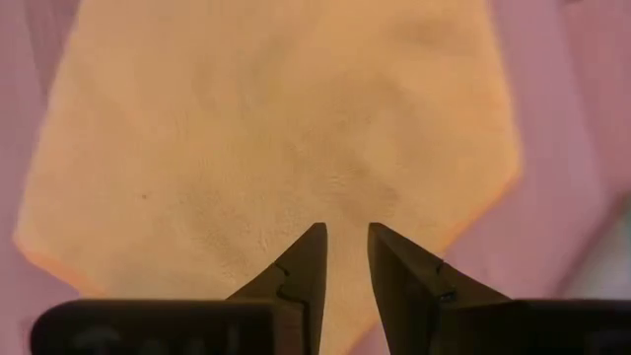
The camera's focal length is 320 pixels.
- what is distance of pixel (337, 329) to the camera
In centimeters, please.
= 17.8
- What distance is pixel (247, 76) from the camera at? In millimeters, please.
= 186
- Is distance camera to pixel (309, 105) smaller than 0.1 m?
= nope
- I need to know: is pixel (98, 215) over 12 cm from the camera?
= yep
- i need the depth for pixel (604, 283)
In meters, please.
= 0.165
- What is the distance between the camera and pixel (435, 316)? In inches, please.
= 2.4
